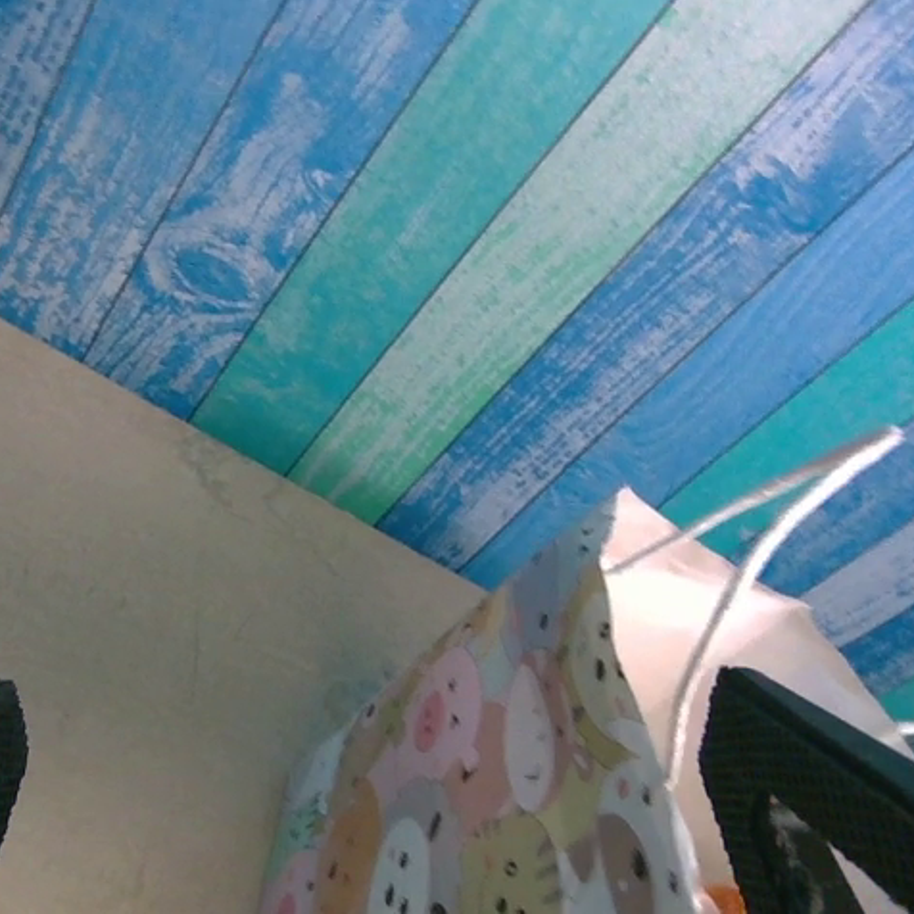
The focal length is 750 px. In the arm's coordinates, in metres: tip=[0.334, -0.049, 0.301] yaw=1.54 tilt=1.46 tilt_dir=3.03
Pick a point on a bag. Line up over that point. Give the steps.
Bag: pixel (548, 763)
Where the gripper would land: below the picture
Error right in the picture ≈ 0.126 m
Error up in the picture ≈ 0.079 m
Picture right, in the arm's axes = (cos(yaw), sin(yaw)) = (cos(1.54), sin(1.54)) = (0.031, 1.000)
Picture up, in the arm's axes = (-sin(yaw), cos(yaw)) = (-1.000, 0.031)
Move = error right × picture right + error up × picture up = 0.126 × (0.031, 1.000) + 0.079 × (-1.000, 0.031) = (-0.075, 0.128) m
Target = tip + move = (0.334, -0.049) + (-0.075, 0.128) = (0.259, 0.079) m
Length of the move = √((-0.075)² + 0.128²) = 0.148 m
Lined up before moving (within 0.02 m)? 0.148 ≥ 0.02, so no
